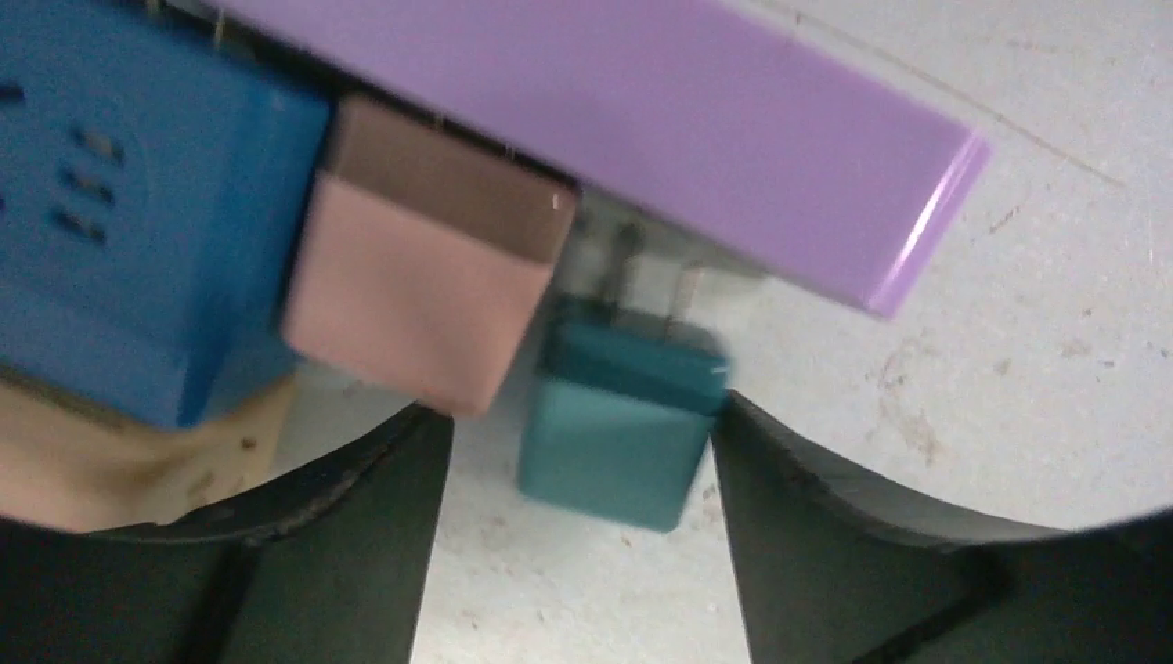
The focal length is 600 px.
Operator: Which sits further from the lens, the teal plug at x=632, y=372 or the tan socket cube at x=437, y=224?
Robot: teal plug
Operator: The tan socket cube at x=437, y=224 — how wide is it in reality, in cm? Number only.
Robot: 3.9
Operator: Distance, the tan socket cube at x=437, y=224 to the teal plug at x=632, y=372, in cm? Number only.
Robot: 5.1
